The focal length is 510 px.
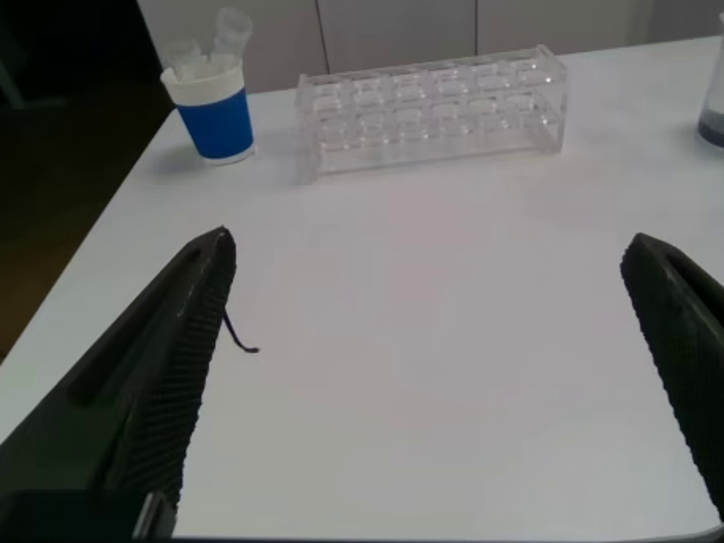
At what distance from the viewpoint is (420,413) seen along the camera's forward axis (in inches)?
11.10

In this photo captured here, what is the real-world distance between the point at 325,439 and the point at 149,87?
3.25 m

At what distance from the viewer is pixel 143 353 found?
0.08m

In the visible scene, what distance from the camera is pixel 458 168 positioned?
0.47 metres

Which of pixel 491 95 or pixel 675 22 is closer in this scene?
pixel 491 95

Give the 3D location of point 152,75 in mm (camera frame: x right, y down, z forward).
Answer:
(-1308, -1233, 3232)

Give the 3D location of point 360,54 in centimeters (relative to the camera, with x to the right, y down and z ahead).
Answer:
(-0.3, -56.6, 132.8)

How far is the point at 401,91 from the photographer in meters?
0.47

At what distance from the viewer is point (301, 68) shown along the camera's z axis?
1.33 meters

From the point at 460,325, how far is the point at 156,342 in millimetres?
261

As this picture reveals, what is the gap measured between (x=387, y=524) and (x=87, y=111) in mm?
3229

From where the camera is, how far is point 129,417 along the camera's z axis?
7.3 cm

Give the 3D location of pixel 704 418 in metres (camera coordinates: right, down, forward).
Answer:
(0.058, 0.025, 0.084)

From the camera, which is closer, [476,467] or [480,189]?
[476,467]

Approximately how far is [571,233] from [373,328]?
16.9cm

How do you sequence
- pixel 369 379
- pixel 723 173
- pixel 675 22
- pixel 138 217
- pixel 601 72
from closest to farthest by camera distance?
pixel 369 379, pixel 723 173, pixel 138 217, pixel 601 72, pixel 675 22

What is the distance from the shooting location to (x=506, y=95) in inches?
17.70

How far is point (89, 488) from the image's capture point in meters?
0.06

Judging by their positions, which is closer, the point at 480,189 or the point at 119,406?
the point at 119,406

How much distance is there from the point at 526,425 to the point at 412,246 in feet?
0.55

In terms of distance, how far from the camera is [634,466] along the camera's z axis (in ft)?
0.80

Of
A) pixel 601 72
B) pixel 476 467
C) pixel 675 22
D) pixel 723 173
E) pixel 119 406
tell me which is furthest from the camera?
pixel 675 22

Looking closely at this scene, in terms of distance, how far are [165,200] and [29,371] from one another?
0.20m
